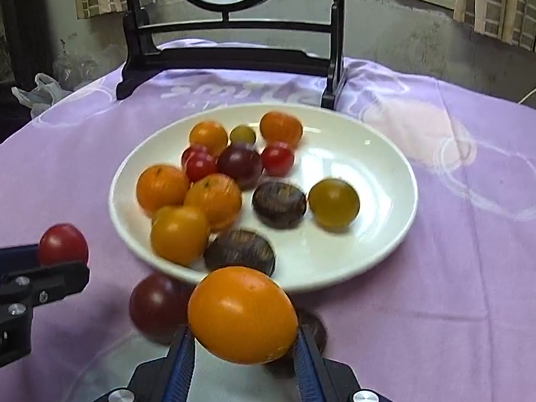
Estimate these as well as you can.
**How broad is the orange fruit at (244, 319), in centimetres? No need to be exact. Write numbers in words.**
four centimetres

